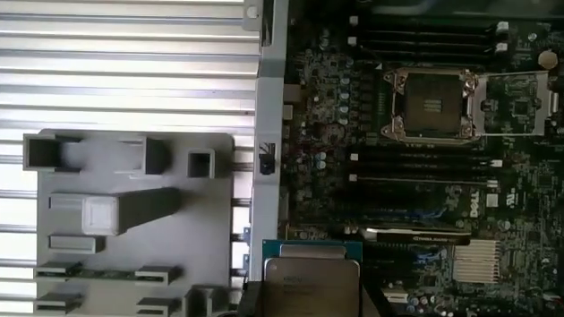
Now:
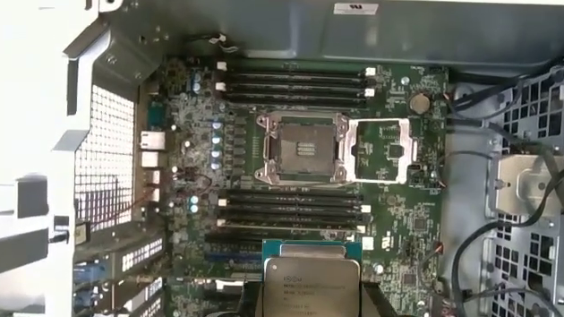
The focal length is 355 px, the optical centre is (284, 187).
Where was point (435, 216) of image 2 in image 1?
[560, 173]
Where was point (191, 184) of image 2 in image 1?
[315, 141]
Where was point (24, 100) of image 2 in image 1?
[138, 60]
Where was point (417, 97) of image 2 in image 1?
[545, 52]
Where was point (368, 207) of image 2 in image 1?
[499, 161]
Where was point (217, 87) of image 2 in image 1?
[349, 41]
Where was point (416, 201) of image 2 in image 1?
[541, 157]
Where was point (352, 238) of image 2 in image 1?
[476, 195]
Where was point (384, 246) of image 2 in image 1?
[508, 203]
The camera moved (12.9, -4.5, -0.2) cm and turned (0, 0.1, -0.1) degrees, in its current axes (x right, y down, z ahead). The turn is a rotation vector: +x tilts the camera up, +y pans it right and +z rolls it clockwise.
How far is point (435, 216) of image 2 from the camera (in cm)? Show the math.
Same point in image 1: (560, 173)
Lens distortion: small
Without the rotation = (560, 173) rotated by (0, -0.1, 0.1) degrees = (559, 173)
Disparity in x = 559 - 435 = 124 px
Pixels from centre = 559 - 284 = 275 px
Depth = (focal length * move right - pixels from centre * move ahead) / disparity = (355 * 12.9 - 275 * (-0.2)) / 124 = (4579.5 - (-55)) / 124 = 4634.5 / 124 = 37.4 cm
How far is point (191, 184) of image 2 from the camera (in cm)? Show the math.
Same point in image 1: (315, 141)
Lens distortion: small
Without the rotation = (315, 141) rotated by (0, -0.1, 0.1) degrees = (314, 141)
Disparity in x = 314 - 191 = 123 px
Pixels from centre = 314 - 284 = 30 px
Depth = (focal length * move right - pixels from centre * move ahead) / disparity = (355 * 12.9 - 30 * (-0.2)) / 123 = (4579.5 - (-6)) / 123 = 4585.5 / 123 = 37.3 cm
